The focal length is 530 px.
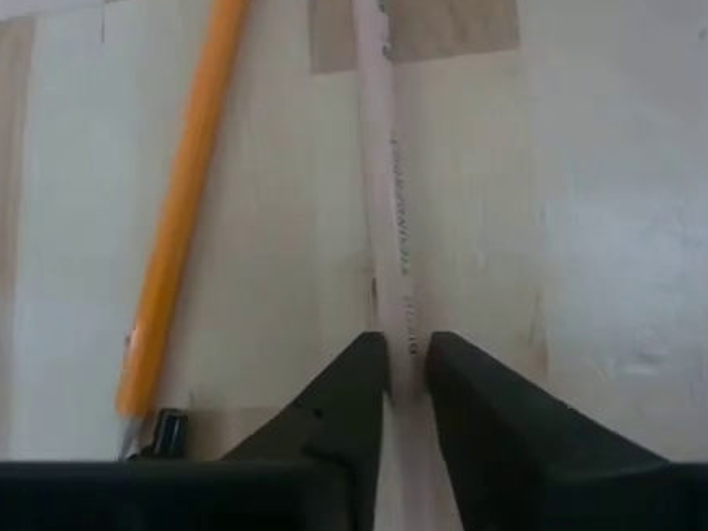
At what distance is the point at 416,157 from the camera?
0.109 metres

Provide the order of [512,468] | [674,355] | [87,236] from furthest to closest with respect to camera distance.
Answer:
1. [87,236]
2. [674,355]
3. [512,468]

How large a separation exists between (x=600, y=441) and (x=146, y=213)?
0.099 m

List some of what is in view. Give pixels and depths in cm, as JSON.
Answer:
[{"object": "pale pencil", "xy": [388, 177], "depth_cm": 11.0}, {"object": "orange pencil", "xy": [188, 177], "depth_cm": 11.4}]

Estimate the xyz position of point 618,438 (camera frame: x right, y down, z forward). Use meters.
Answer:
(0.032, 0.021, 0.064)

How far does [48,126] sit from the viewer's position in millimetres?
124

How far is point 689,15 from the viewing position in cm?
10.2

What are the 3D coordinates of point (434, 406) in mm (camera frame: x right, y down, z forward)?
(16, 27, 103)

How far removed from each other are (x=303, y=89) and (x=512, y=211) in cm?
5.1

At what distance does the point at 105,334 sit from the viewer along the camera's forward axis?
118mm

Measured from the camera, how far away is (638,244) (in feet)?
0.330

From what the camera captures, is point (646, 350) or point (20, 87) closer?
point (646, 350)

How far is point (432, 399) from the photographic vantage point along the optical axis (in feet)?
0.345

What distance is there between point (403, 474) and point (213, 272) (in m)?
0.057

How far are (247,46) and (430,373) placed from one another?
80mm

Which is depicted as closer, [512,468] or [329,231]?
[512,468]

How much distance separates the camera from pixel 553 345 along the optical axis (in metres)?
0.102

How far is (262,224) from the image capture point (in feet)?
0.373
